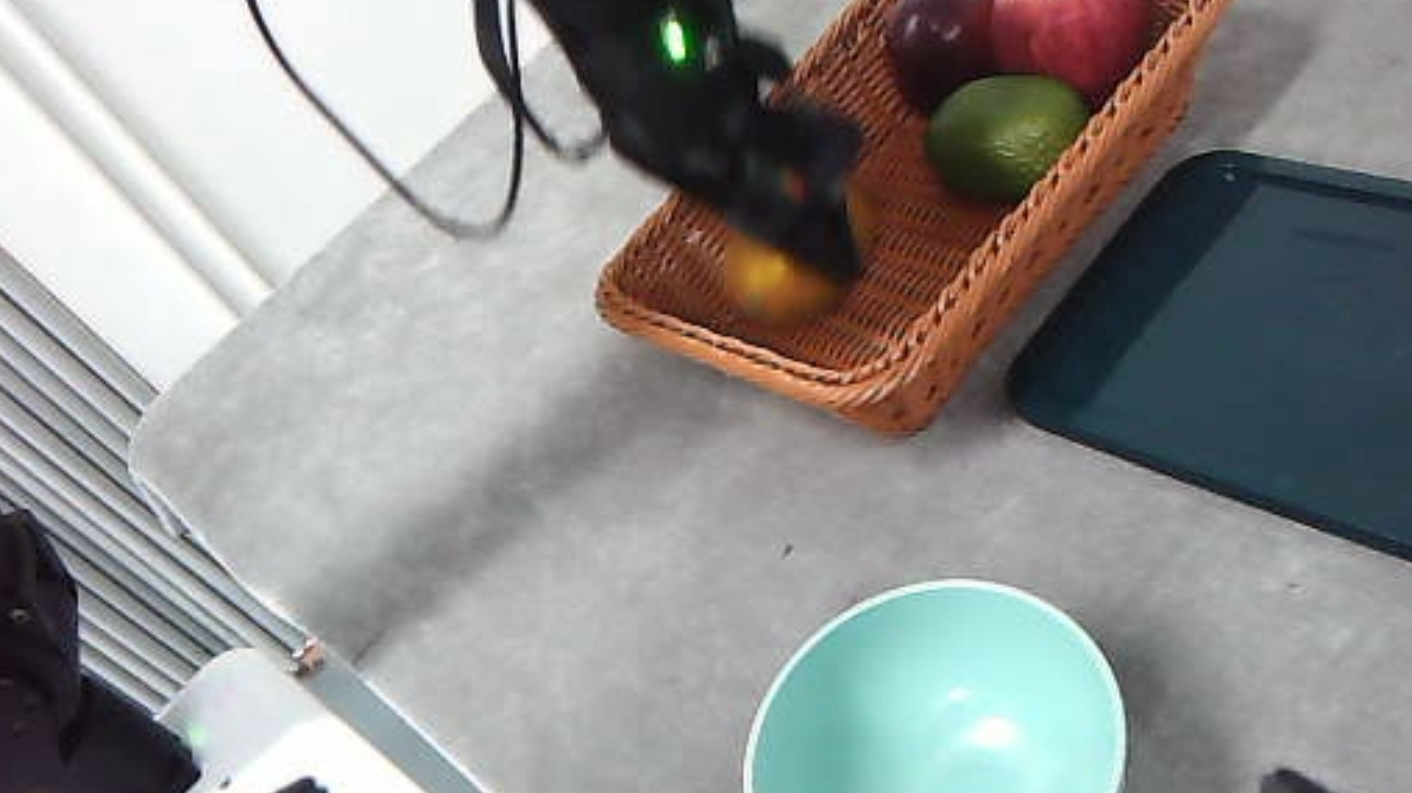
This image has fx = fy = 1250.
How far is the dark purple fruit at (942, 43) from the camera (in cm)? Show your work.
True span ~ 5.2 cm
Opposite edges: (887, 46), (990, 42)
Apparent span = sqrt((990 - 887)**2 + (46 - 42)**2) = 103 px
Depth = focal length * true span / apparent span = 1250 * 5.2 / 103 = 63.1 cm
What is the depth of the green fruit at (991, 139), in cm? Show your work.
True span ~ 6.2 cm
Opposite edges: (948, 187), (1048, 79)
Apparent span = sqrt((1048 - 948)**2 + (187 - 79)**2) = 147 px
Depth = focal length * true span / apparent span = 1250 * 6.2 / 147 = 52.7 cm
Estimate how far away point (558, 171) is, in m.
0.787
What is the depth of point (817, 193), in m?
0.515
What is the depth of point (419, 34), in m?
1.509
